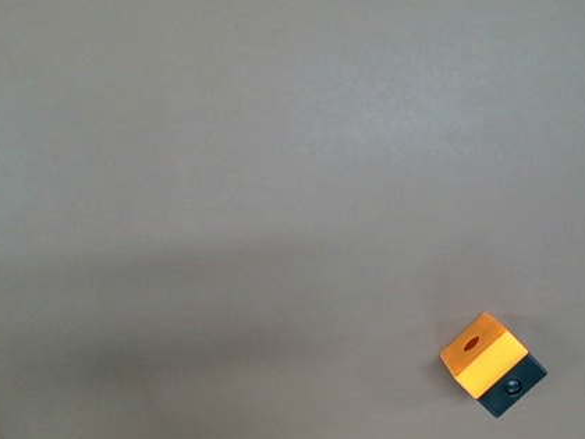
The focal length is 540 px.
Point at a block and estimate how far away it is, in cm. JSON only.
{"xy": [488, 361], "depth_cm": 53.7}
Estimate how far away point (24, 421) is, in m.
0.631
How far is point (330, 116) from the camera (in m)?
0.556
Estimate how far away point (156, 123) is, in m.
0.558
